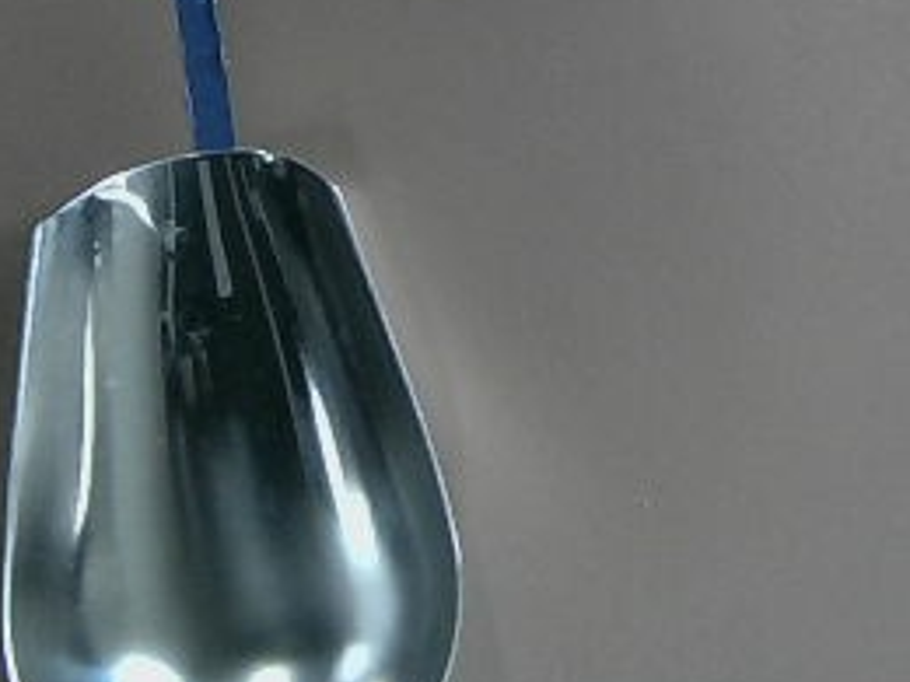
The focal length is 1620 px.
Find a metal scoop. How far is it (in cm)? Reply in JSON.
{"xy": [229, 550], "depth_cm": 35.2}
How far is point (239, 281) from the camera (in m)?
0.36
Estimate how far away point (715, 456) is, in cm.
37.8
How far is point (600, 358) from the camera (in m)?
0.38
